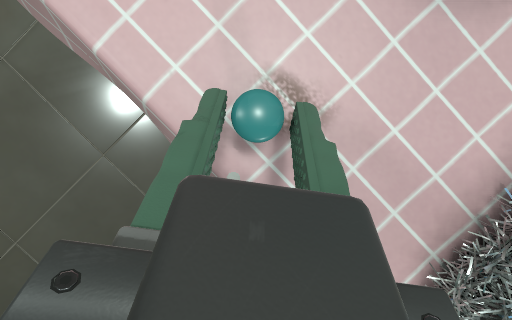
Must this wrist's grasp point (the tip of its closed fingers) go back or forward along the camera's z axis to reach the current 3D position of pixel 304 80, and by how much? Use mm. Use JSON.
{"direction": "forward", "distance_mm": 74}

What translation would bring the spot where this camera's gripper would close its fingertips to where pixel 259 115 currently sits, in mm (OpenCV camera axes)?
(0, 6, -21)

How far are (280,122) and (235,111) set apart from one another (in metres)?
0.021

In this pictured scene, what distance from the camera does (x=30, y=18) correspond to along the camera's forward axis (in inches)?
36.63

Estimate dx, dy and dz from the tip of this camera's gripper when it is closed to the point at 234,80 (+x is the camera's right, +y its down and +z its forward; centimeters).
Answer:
(-1.8, -3.3, 7.2)

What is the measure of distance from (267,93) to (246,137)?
0.022 m

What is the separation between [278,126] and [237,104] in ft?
0.070

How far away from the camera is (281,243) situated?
1.64 inches

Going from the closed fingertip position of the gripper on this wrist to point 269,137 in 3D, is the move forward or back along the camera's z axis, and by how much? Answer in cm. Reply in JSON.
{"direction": "back", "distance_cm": 1.9}

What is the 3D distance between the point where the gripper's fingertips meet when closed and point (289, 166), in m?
0.090

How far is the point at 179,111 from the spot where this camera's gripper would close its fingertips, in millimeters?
95

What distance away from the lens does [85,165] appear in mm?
985

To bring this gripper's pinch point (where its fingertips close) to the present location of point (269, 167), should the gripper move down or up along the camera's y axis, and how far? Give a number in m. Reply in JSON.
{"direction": "down", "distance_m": 0.032}

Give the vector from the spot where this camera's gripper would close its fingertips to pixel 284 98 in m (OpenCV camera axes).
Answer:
(0.020, -0.021, 0.075)

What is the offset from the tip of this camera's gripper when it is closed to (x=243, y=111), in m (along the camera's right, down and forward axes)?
(-0.008, 0.004, -0.022)

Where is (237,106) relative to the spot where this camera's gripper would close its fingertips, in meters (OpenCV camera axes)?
(-0.010, 0.002, -0.022)

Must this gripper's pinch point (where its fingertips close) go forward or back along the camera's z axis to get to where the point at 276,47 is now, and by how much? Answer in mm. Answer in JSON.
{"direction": "forward", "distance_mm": 70}

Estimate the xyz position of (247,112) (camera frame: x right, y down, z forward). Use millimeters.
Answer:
(-4, -22, 145)

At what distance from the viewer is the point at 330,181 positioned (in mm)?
108

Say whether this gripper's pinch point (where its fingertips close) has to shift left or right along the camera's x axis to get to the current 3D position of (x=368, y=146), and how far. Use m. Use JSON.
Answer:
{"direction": "right", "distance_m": 0.086}
